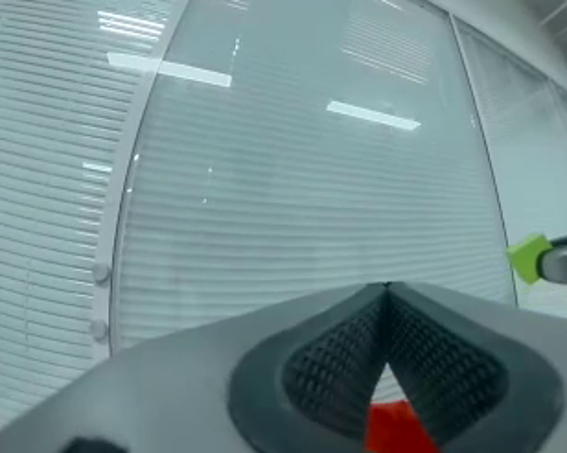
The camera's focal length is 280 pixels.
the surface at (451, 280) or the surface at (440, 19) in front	the surface at (451, 280)
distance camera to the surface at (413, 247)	68.6 centimetres
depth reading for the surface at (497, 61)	96.1 centimetres
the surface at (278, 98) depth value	64.0 centimetres
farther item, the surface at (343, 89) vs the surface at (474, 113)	the surface at (474, 113)
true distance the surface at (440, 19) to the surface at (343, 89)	76.9 centimetres
